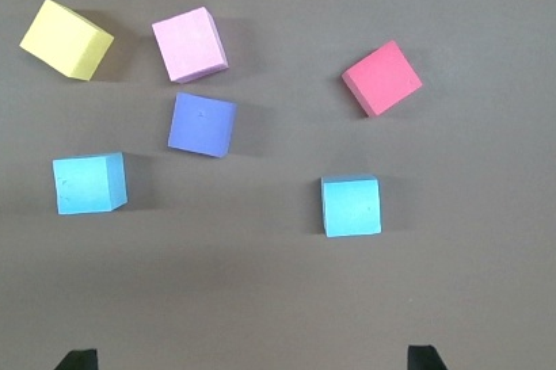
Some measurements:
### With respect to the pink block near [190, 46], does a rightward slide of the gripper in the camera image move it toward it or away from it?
away from it

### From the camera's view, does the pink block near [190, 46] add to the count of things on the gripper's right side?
no

